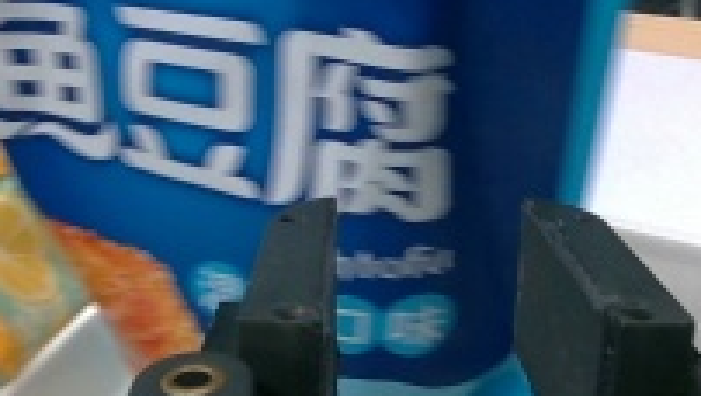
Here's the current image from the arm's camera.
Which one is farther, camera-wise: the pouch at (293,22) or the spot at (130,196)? My answer is the spot at (130,196).
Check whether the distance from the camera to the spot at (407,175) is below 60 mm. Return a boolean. false
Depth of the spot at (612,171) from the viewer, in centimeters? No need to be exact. The depth is 35 cm.
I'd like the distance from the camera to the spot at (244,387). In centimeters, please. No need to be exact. Maybe 7 cm.
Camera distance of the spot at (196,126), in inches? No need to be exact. Approximately 6 in.
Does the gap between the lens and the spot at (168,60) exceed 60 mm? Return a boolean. true
